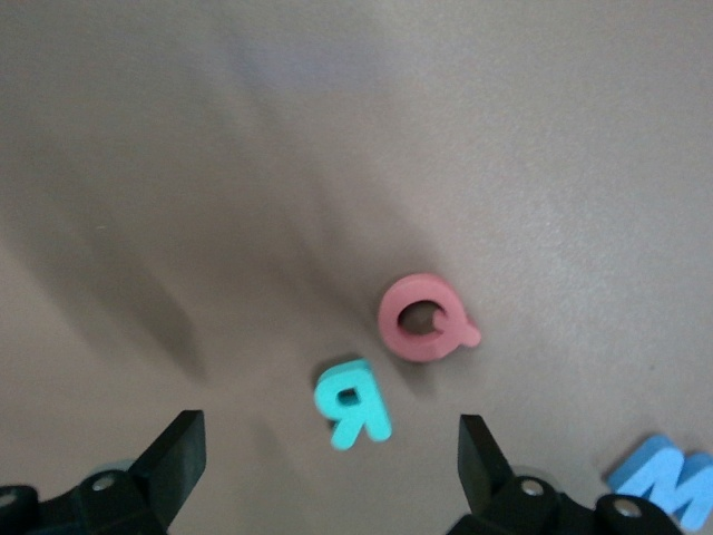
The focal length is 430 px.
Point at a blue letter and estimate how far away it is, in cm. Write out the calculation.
Pixel: (348, 396)
Endpoints: (325, 416), (380, 395)
Apparent span = sqrt((380 - 325)^2 + (416 - 395)^2) = 59 px
Real span: about 2.4 cm
Distance = focal length * real span / apparent span = 430 * 2.4 / 59 = 17.5 cm
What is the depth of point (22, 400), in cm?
19.2
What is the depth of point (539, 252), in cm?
15.7
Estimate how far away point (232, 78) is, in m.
0.147
